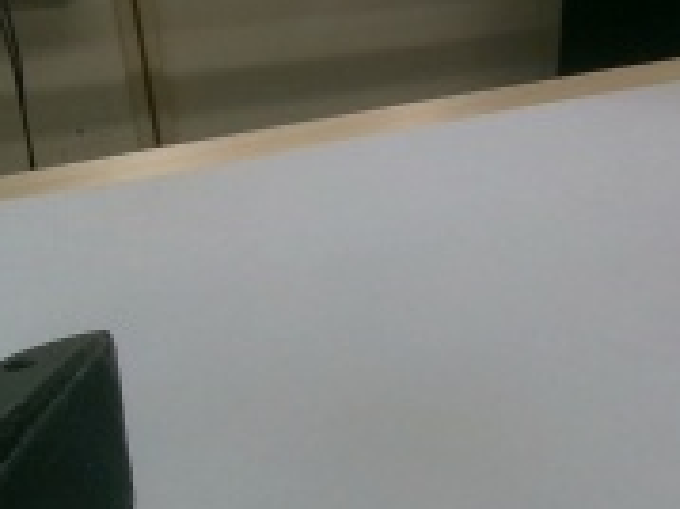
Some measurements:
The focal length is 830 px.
### how far is the point at (13,396) from the point at (366,305) in real life
[centimeters]
22.5 centimeters.

### depth check: the point at (104,491) vs the point at (457,423), which is farther
The point at (457,423).

### Given the point at (453,469) and the point at (366,305), return the one farther from the camera.
The point at (366,305).

### Could you tell me how far apart the point at (423,469) and the point at (457,423) really are? [centimeters]
2.2 centimeters.

### Looking at this photo, what's the depth of the point at (423,469)? [centimeters]
22.2 centimeters.

### what is distance of the point at (419,9) to the camera
[centimeters]
170.3 centimeters.

